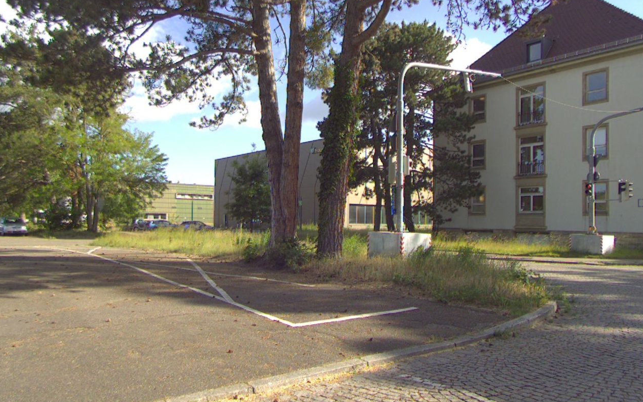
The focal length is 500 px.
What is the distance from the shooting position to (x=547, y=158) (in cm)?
3705

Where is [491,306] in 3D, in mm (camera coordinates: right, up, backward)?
(2694, -1624, -8414)

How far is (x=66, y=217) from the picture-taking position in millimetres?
39073

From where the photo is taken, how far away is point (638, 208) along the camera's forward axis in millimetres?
32942

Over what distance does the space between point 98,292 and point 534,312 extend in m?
7.14

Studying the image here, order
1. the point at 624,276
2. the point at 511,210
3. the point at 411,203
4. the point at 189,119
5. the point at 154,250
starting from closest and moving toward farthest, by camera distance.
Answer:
the point at 624,276 < the point at 154,250 < the point at 189,119 < the point at 411,203 < the point at 511,210

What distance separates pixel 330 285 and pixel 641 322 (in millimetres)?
4933

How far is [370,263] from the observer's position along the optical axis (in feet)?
41.7

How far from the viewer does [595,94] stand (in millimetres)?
40265

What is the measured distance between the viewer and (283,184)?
1382 cm

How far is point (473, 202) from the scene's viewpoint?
4250 centimetres

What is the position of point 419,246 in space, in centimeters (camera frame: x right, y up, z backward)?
(271, -123, -1455)

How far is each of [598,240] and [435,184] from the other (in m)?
19.5

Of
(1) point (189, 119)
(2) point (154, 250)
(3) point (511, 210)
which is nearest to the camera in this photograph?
(2) point (154, 250)

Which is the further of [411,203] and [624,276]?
[411,203]

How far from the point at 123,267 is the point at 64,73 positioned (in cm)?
447

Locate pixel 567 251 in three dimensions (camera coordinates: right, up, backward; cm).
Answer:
(1143, -230, -2513)

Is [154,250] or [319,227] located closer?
[319,227]

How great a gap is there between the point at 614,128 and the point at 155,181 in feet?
108

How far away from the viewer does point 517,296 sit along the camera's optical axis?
9.02 meters

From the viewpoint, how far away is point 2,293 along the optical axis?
7.65 metres

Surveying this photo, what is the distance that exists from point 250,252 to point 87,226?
30.5 meters
